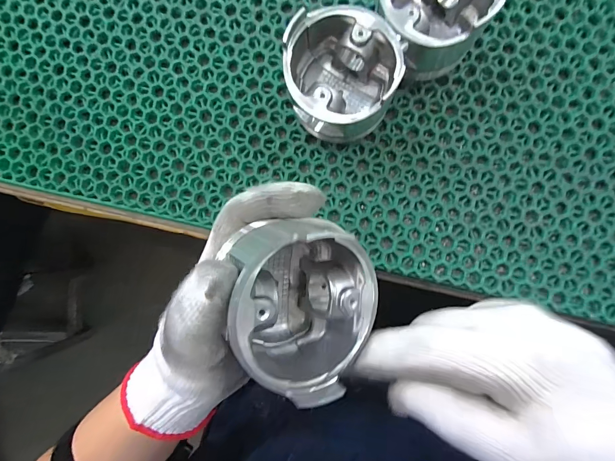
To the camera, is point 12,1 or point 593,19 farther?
point 12,1

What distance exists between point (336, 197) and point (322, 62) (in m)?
0.10

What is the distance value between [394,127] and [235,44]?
0.14 metres

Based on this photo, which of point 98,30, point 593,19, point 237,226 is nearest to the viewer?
point 237,226

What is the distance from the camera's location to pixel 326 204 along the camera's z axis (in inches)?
9.91

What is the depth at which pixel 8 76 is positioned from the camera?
26.8 cm

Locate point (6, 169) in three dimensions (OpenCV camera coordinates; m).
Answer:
(-0.233, -0.048, 0.263)

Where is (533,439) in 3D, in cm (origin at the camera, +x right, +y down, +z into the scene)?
(8.7, 8.1, 13.1)

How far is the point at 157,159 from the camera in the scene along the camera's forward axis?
0.853 feet

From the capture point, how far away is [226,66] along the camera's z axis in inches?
10.18

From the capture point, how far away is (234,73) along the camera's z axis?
25.8 cm

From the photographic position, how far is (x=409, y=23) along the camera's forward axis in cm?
20.3

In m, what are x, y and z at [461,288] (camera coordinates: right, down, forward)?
(0.110, 0.042, 0.243)

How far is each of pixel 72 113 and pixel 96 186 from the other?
61 mm

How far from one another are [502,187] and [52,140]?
341 millimetres

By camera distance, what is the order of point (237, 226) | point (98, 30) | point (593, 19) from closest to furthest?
1. point (237, 226)
2. point (593, 19)
3. point (98, 30)

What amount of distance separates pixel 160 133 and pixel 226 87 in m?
0.06

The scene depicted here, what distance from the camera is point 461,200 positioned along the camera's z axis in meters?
0.25

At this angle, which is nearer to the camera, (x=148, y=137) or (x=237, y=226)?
(x=237, y=226)

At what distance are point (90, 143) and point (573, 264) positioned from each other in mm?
367

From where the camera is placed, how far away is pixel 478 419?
0.14 metres

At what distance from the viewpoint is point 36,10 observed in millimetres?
267
